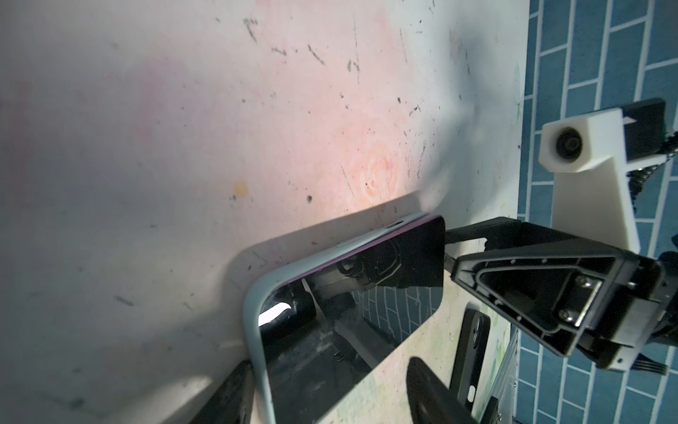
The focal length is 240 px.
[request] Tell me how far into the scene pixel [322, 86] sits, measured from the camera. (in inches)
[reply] Around 4.3 in.
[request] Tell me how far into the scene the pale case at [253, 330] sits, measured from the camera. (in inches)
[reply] Around 3.4 in.
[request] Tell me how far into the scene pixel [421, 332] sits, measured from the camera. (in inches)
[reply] Around 8.2 in.
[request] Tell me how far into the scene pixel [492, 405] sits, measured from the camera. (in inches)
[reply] Around 16.9 in.
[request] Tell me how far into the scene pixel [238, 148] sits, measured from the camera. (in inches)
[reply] Around 3.4 in.
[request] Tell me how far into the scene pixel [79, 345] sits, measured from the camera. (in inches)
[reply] Around 2.5 in.
